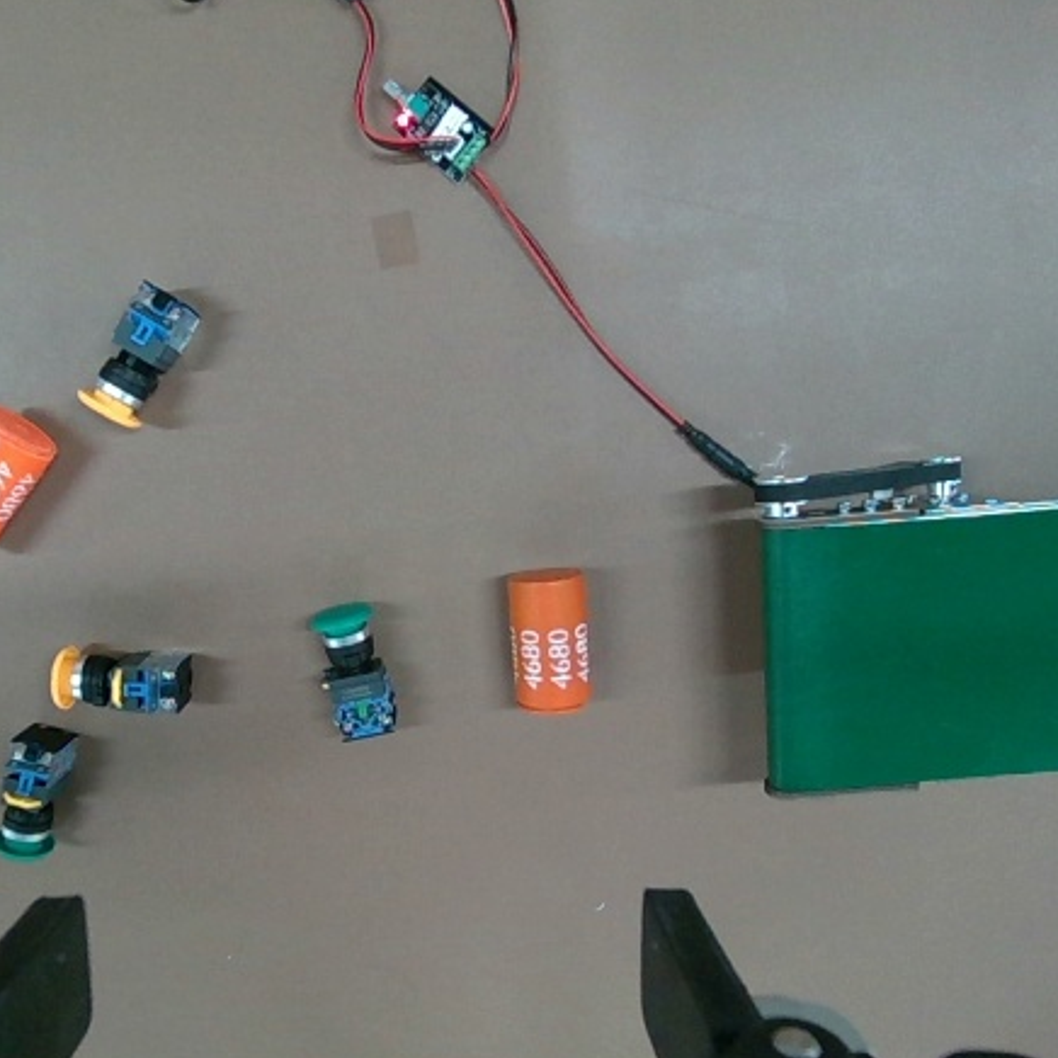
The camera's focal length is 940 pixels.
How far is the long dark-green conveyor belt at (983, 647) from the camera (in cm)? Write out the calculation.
Real span ≈ 15.1 cm
Edges: (973, 503), (992, 774)
Apparent span = √((992 - 973)² + (774 - 503)²) = 272 px
Distance = focal length × real span / apparent span = 940 × 15.1 / 272 = 52.2 cm
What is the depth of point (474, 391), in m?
0.558
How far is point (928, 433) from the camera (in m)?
0.555
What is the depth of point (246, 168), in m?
0.540
